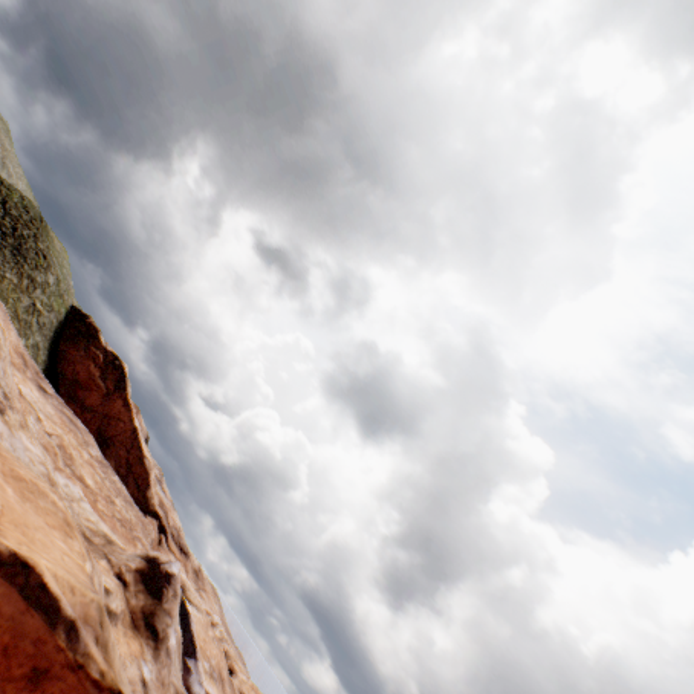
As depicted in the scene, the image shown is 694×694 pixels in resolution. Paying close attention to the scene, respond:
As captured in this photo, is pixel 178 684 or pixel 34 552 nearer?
pixel 34 552

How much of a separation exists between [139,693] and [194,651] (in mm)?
13048

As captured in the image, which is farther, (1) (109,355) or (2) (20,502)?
(1) (109,355)

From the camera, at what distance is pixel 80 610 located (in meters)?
10.5

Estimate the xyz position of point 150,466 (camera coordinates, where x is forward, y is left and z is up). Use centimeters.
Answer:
(5476, 2262, -1306)

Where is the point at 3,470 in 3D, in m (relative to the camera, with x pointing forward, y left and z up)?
(12.74, 9.33, -3.22)

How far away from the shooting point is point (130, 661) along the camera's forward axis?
20.9 meters

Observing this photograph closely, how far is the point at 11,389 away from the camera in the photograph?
22190 millimetres

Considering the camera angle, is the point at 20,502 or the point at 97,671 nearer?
the point at 97,671

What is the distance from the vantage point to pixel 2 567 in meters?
9.01

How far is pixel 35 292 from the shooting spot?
46775mm

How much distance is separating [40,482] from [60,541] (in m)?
2.62

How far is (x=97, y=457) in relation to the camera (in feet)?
121

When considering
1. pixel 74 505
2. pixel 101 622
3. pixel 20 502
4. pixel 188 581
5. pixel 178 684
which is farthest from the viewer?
pixel 188 581

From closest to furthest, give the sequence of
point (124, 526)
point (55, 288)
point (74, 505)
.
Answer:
point (74, 505)
point (124, 526)
point (55, 288)

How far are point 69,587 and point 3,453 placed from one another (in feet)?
19.1

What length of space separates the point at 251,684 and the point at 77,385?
33048mm

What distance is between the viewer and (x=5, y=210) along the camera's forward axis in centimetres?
4680

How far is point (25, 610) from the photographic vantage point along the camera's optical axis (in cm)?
916

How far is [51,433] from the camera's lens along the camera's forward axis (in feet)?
104

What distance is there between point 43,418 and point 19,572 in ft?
89.0

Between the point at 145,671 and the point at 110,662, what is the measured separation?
44.4 ft

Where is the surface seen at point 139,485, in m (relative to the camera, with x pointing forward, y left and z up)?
(53.58, 23.27, -14.76)
